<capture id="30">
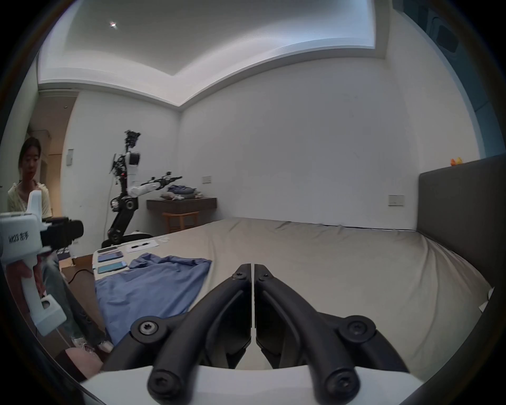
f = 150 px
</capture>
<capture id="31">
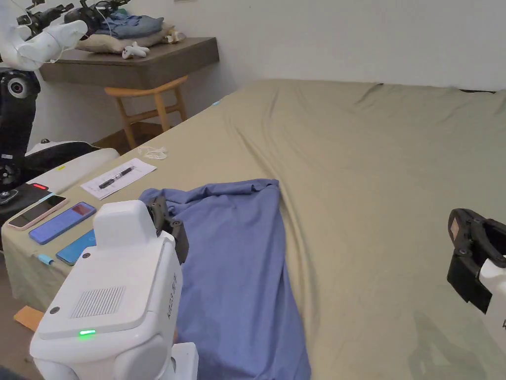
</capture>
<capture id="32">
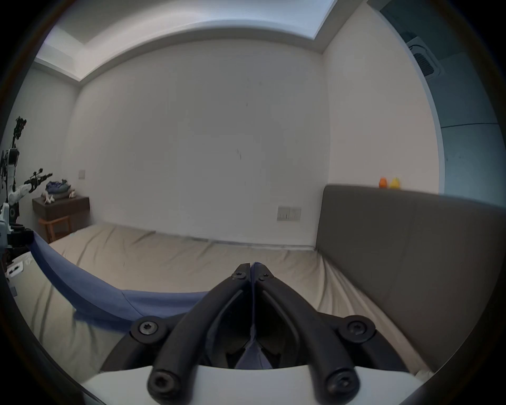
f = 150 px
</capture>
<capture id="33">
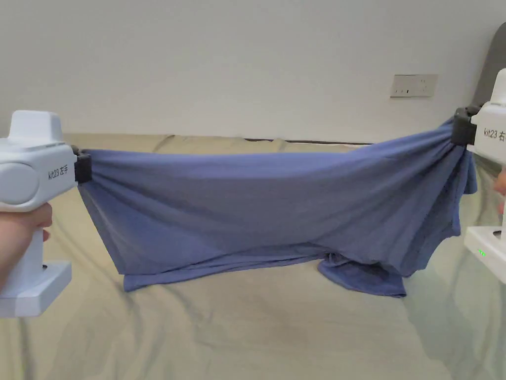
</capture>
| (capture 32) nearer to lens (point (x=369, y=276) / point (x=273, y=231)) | point (x=369, y=276) |
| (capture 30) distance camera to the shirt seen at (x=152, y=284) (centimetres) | 39 |
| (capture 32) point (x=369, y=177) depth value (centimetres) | 61 |
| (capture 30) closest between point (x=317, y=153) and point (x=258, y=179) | point (x=317, y=153) |
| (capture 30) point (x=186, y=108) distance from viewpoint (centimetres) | 217 |
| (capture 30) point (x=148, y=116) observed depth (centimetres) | 174 |
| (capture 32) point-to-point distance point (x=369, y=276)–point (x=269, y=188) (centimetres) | 81 |
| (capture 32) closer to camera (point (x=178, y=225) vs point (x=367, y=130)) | point (x=367, y=130) |
